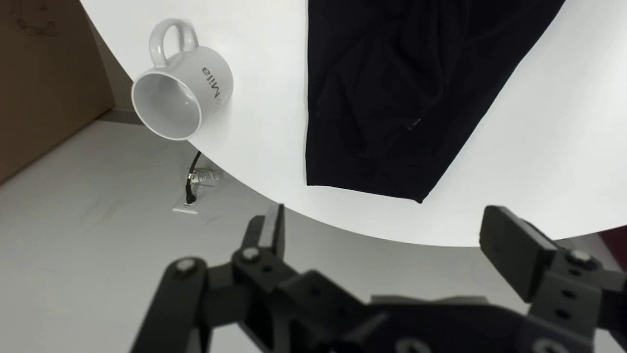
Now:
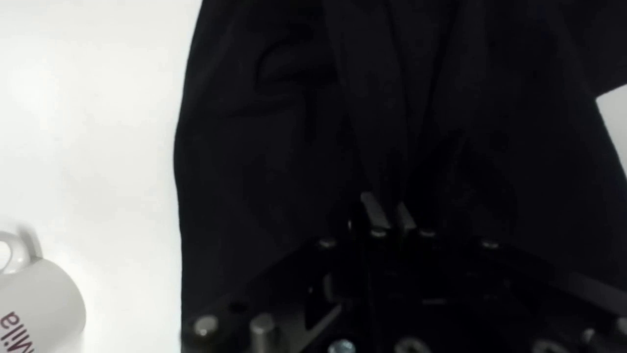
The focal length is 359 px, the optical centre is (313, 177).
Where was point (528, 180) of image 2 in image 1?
out of view
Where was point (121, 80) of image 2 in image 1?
out of view
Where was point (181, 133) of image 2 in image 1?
out of view
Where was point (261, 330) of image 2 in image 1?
on the gripper
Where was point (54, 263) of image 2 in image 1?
[208, 46]
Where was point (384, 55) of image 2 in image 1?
out of view
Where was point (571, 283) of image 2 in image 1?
on the gripper
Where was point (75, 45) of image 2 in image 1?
out of view
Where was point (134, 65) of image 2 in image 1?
out of view
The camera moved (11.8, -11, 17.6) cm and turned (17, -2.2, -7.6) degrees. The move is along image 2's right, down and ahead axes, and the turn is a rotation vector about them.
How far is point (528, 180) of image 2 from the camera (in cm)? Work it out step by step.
In image 1: out of view, so can't triangulate
Estimated depth ≈ 16.7 cm
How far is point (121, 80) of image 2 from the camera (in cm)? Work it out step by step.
In image 1: out of view, so can't triangulate
Estimated depth ≈ 23.3 cm
